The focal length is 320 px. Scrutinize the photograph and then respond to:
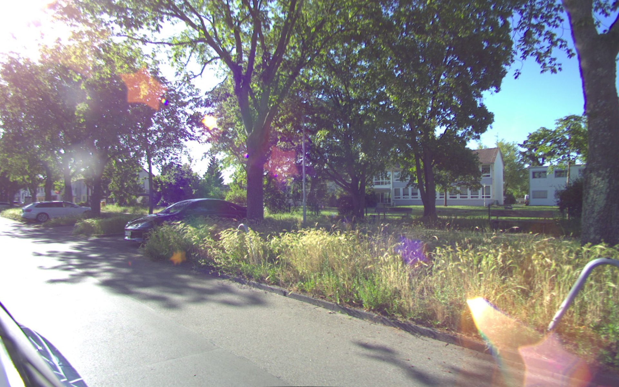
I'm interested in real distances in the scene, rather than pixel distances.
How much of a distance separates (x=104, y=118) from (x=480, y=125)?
62.6 feet

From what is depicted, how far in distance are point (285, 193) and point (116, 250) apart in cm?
1336

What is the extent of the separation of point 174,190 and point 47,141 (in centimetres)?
1136

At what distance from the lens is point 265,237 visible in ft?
23.5

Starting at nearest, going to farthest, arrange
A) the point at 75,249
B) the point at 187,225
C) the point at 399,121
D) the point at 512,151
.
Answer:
the point at 187,225 < the point at 75,249 < the point at 399,121 < the point at 512,151

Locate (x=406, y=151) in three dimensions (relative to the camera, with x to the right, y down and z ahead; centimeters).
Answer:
(507, -199, 1607)

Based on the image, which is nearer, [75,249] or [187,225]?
[187,225]

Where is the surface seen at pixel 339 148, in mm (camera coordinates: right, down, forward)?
(2226, -2685, 20371)

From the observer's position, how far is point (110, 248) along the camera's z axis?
410 inches

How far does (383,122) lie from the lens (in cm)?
1369

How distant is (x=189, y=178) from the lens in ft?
110

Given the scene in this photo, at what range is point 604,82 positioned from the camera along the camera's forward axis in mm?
4808

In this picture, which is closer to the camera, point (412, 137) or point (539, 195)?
point (412, 137)

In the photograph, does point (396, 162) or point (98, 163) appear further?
point (98, 163)

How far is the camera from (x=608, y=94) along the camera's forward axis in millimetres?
4765

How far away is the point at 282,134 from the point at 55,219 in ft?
52.7

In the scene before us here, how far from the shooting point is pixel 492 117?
48.9 ft

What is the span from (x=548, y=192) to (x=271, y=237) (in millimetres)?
60438

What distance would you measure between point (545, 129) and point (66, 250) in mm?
21772

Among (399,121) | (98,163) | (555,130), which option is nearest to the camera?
(399,121)

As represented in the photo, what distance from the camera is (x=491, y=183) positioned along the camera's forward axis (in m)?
55.4

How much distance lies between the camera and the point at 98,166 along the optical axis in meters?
22.6

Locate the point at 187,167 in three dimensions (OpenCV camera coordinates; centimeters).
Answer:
(-1240, -257, 3394)
